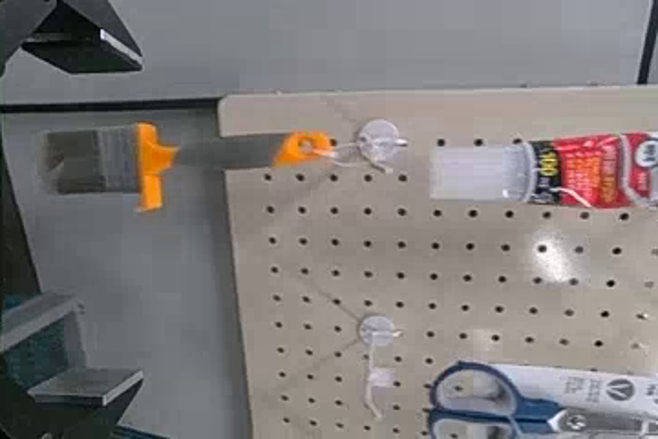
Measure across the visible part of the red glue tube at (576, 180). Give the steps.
Actual size ≈ 3.8 cm
Edges: (576, 138), (577, 206)
Apparent size = √((577 − 576)² + (206 − 138)²) = 68 px
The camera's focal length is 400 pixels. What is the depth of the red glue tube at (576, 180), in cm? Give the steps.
Distance = focal length × actual size / apparent size = 400 × 3.8 / 68 = 22.4 cm
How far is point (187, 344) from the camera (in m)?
0.447
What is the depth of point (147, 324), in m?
0.449
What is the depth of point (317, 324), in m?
0.381
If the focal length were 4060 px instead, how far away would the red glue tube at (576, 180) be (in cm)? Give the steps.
Distance = focal length × actual size / apparent size = 4060 × 3.8 / 68 = 226.9 cm
